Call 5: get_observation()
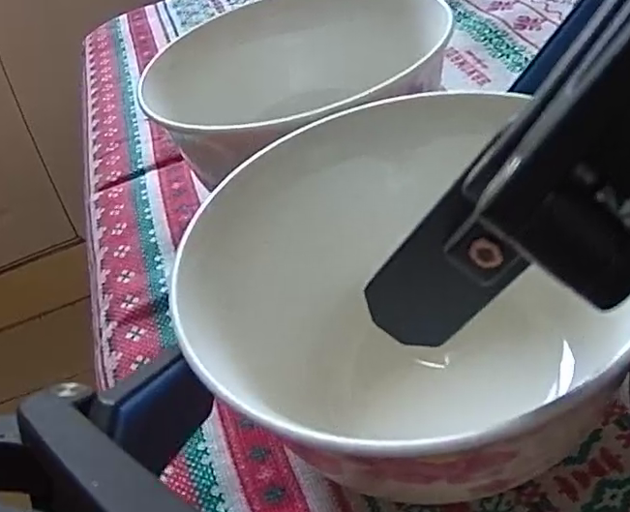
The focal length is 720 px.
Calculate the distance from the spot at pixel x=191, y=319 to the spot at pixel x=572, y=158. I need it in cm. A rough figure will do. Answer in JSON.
{"answer_cm": 10}

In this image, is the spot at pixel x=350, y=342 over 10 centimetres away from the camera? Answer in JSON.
{"answer": true}

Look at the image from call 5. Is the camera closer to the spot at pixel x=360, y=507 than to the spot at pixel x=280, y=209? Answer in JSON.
{"answer": true}

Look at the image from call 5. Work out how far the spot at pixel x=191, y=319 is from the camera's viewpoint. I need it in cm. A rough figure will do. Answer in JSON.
{"answer_cm": 15}

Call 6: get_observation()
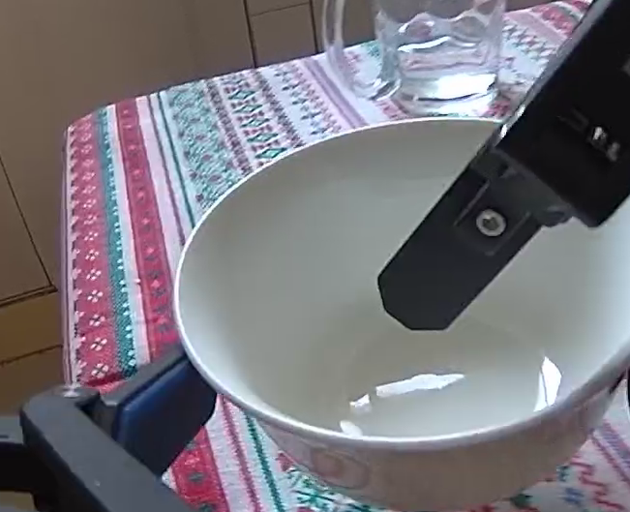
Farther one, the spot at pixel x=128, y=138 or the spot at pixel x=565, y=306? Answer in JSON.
{"answer": "spot at pixel x=128, y=138"}

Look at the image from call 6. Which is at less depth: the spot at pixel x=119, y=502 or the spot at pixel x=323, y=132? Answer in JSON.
{"answer": "spot at pixel x=119, y=502"}

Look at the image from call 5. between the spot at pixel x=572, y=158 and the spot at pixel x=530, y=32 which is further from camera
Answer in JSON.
{"answer": "spot at pixel x=530, y=32"}

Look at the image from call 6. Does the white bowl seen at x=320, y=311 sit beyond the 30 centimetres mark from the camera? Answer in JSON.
{"answer": false}

